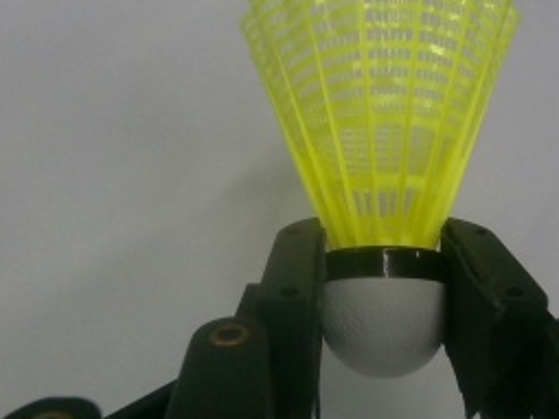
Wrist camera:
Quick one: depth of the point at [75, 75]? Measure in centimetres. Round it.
roughly 16 cm
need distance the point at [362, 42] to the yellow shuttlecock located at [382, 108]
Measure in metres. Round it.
roughly 0.01 m
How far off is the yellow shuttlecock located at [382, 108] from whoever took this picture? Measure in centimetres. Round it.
roughly 8 cm
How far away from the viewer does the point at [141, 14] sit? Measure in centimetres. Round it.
roughly 18 cm
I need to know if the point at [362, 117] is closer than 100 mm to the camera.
yep
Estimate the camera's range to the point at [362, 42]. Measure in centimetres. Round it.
roughly 8 cm
